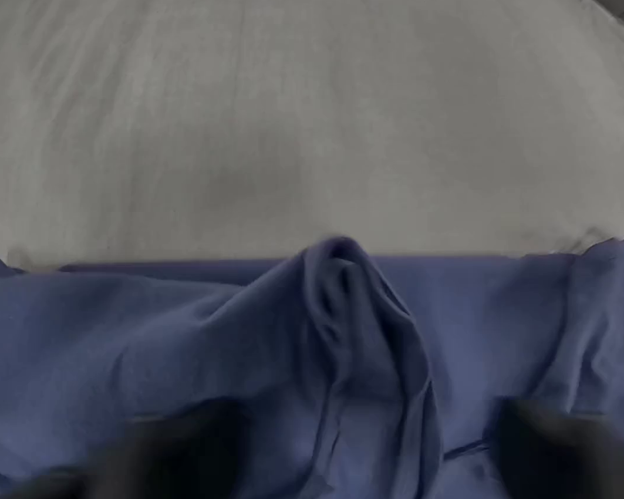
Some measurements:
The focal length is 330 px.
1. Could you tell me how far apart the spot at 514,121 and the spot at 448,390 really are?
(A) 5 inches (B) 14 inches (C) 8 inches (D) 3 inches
(C) 8 inches
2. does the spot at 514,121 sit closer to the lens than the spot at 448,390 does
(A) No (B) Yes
(A) No
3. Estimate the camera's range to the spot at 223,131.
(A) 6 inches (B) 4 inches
(A) 6 inches
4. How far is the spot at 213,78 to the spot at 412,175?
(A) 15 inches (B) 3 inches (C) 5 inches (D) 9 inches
(C) 5 inches
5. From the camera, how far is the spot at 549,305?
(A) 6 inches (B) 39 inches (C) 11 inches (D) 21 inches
(A) 6 inches
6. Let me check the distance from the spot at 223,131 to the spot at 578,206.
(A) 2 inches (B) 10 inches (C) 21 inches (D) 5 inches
(B) 10 inches
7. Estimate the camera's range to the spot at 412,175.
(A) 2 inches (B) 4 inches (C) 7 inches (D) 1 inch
(C) 7 inches
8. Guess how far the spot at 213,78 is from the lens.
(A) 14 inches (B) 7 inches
(B) 7 inches
